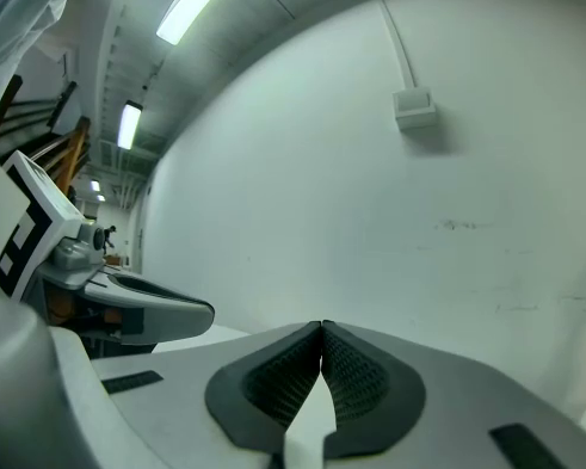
What's the difference between how far point (376, 201) is and how far point (442, 216) is from the camera? Use meters.
Answer: 0.087 metres
depth of point (170, 287)
Use meters.
Answer: 1.041 metres
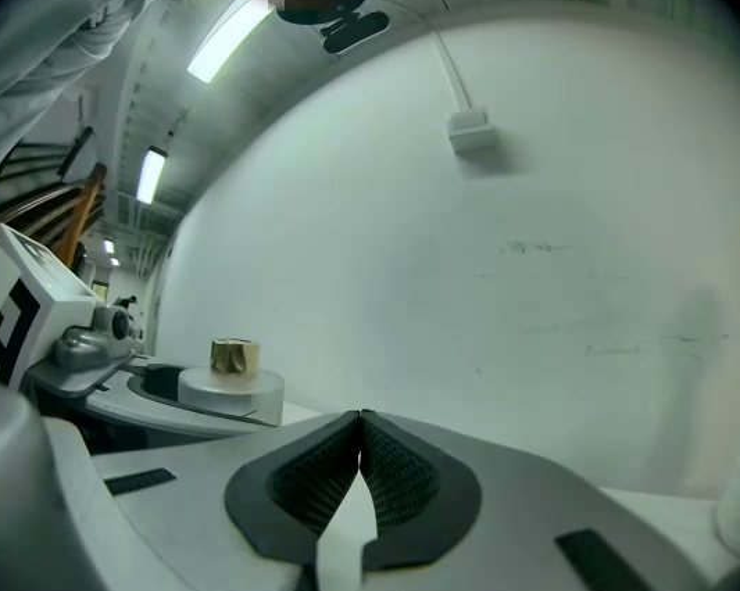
What's the difference between how far point (253, 204) is and how far point (515, 189) is from the camera? Use meters.
Answer: 0.474 metres
depth of point (371, 128)
Use meters.
Answer: 0.517 metres
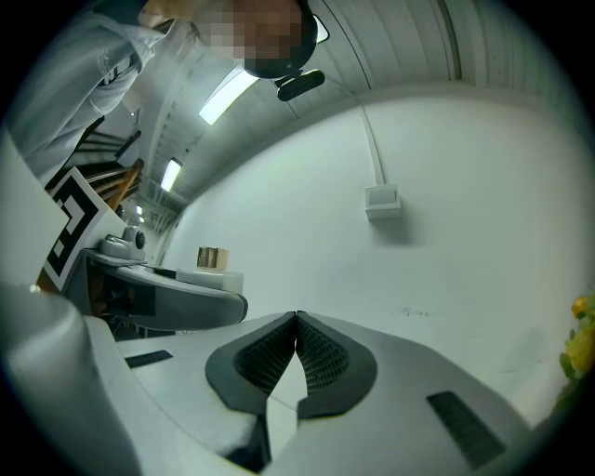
What's the difference between how far point (197, 153) is and how far point (323, 204) is from the camera? Use meters.
Answer: 1.062 metres
depth of point (190, 282)
Use meters.
Answer: 0.091 metres
